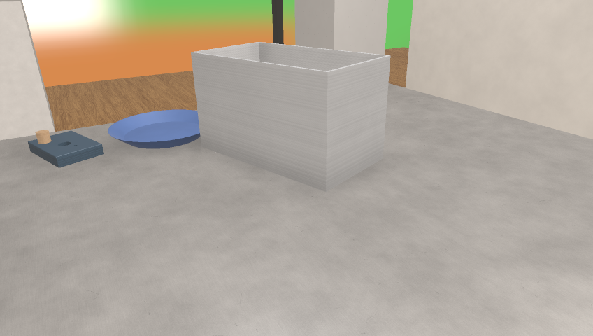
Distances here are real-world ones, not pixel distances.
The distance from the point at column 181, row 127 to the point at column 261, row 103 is 23.9 centimetres.
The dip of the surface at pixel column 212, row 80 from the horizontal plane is 90 deg.
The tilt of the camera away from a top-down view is 66 deg.
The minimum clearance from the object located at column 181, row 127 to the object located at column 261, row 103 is 0.5 centimetres.
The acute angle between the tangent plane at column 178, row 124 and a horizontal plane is 1 deg.
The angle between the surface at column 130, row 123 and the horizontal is 39 deg.
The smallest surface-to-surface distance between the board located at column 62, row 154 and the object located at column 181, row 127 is 2.0 centimetres.
